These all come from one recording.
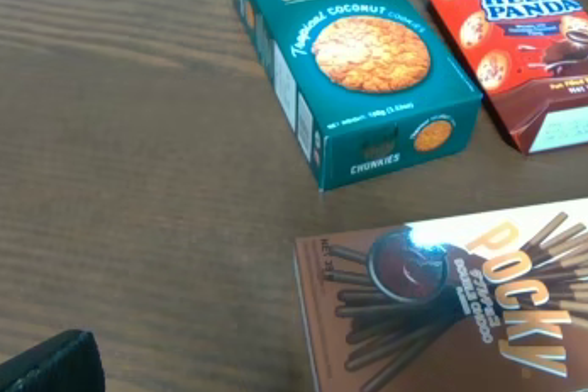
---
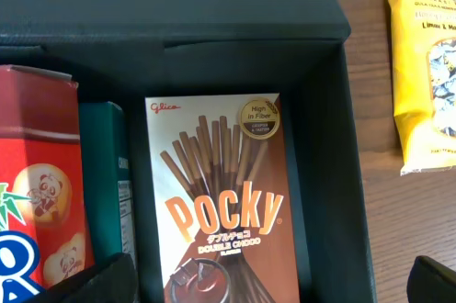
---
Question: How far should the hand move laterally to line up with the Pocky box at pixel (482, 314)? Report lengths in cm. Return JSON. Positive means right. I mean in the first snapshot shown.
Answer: {"right_cm": 5.0}

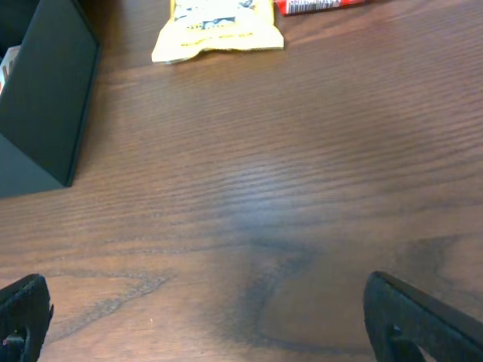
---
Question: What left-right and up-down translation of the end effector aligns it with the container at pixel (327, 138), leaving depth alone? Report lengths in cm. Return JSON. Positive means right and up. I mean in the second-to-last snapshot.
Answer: {"right_cm": 3.0, "up_cm": 1.8}

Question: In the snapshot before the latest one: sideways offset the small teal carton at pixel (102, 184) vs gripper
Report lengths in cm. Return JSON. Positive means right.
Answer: {"right_cm": -7.8}

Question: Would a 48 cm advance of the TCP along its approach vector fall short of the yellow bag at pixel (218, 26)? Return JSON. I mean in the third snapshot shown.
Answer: {"estimate": false}

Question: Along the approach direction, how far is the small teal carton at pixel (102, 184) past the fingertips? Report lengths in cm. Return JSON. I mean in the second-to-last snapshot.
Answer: {"estimate_cm": 5.0}

